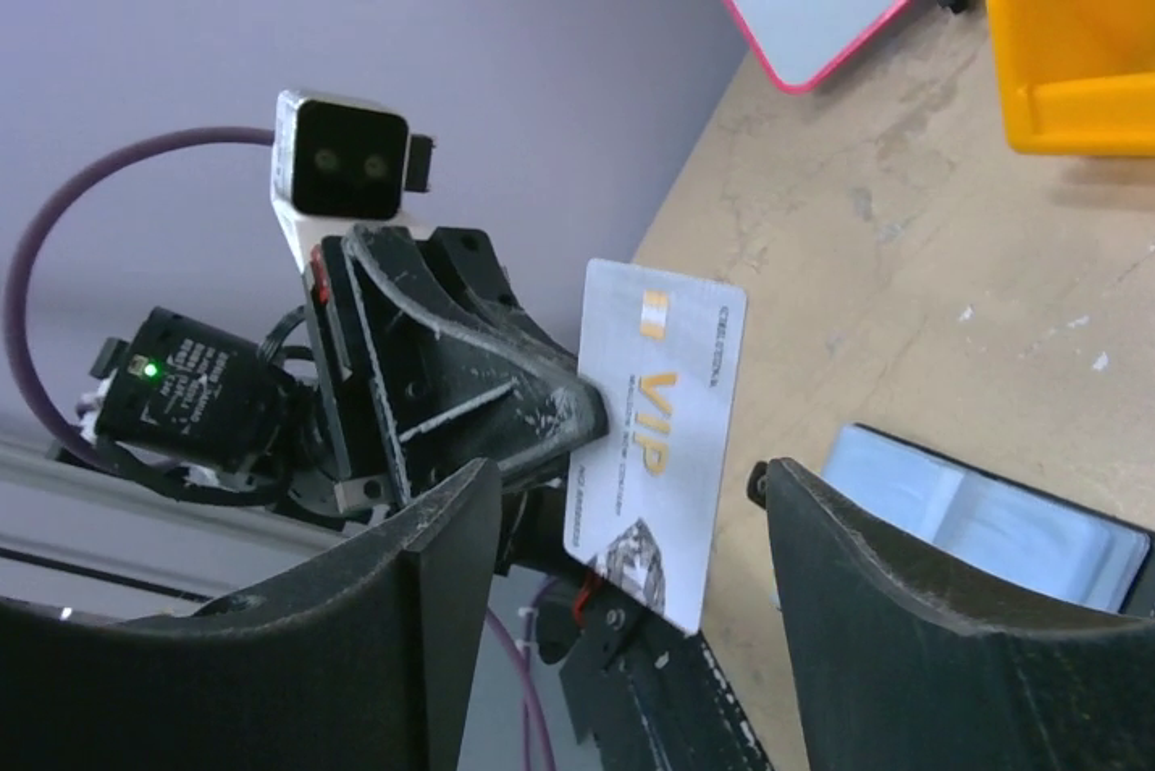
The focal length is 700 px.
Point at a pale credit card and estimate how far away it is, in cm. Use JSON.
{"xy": [663, 315], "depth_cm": 16.7}
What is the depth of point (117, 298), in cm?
62.5
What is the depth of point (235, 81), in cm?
57.6
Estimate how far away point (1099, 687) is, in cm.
4.6
